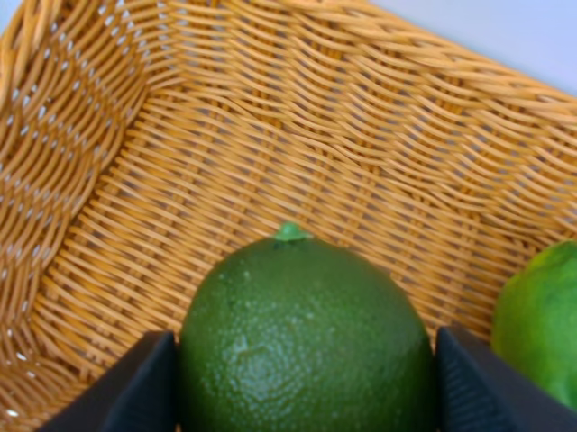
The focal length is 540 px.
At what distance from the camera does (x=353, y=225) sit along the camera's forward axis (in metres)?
0.26

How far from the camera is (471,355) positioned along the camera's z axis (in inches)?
3.93

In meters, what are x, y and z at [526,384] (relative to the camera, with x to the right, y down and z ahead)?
(0.040, 0.027, 0.091)

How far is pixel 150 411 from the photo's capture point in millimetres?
99

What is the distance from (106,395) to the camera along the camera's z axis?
0.296ft

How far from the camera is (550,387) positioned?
0.19m

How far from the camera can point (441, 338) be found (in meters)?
0.11

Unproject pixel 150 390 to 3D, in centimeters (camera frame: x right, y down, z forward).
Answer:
(-2.5, 3.1, 9.9)

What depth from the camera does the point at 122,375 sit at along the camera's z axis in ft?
0.32

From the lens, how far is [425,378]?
11.1 cm

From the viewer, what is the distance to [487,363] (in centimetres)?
9.8

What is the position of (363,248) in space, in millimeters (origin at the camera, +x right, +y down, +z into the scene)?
(36, 14, 260)
